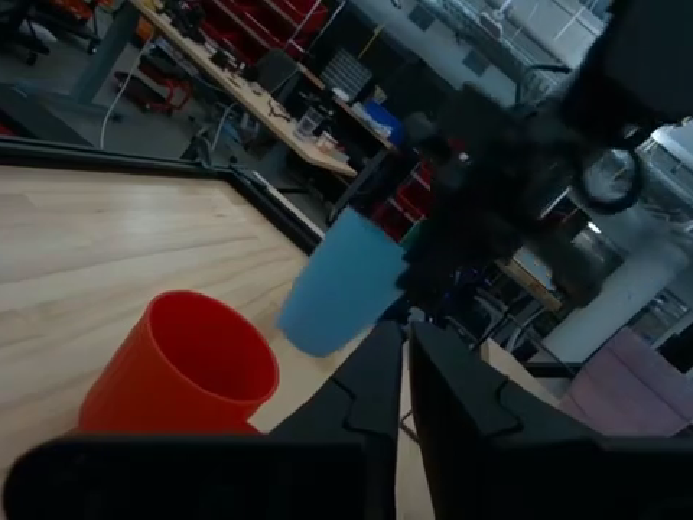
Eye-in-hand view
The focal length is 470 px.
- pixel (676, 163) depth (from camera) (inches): 157.4
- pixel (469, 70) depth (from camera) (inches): 174.5
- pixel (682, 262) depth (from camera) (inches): 167.1
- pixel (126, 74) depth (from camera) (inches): 133.5
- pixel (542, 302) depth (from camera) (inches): 93.8
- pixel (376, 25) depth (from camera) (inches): 177.1
